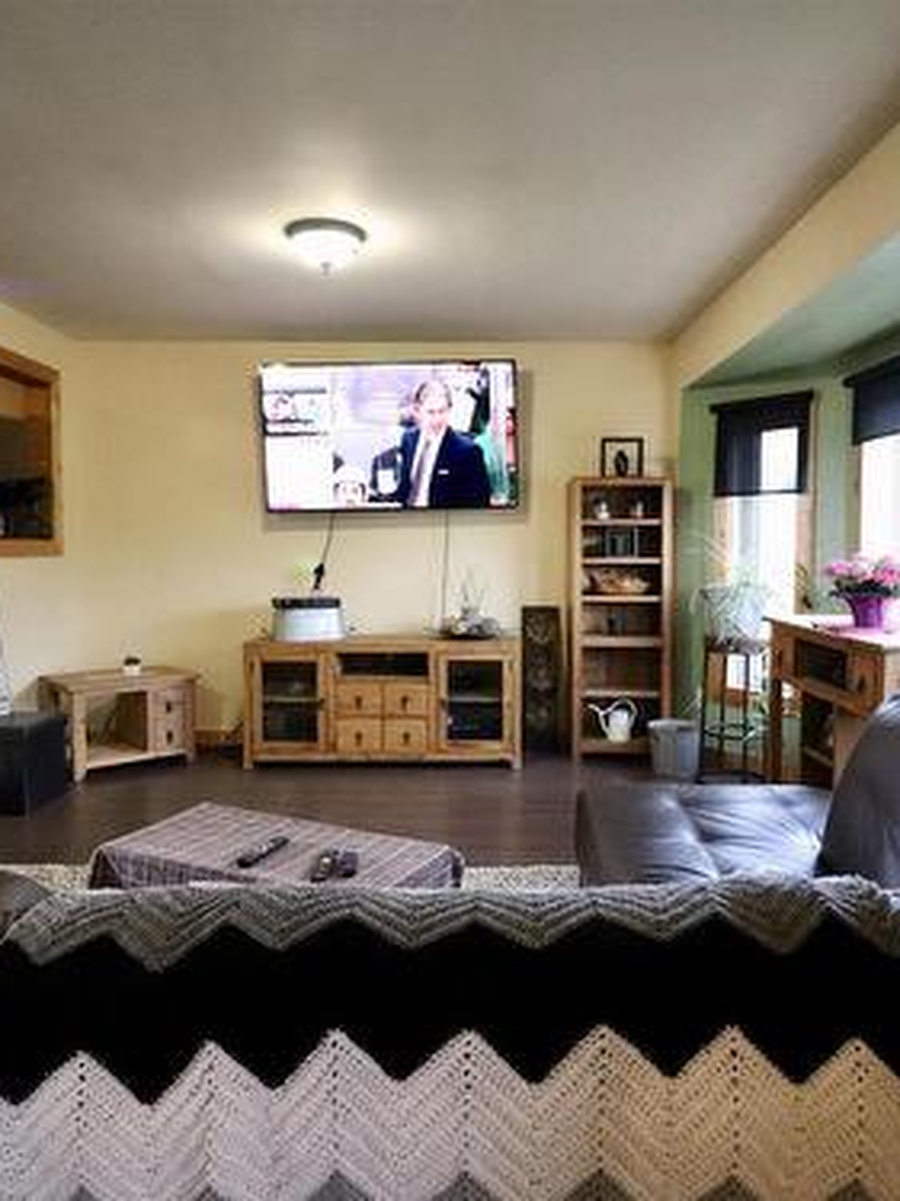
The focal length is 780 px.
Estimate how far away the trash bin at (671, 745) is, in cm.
409.4
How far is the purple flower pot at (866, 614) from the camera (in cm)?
291.2
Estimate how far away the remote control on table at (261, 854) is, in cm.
211.3
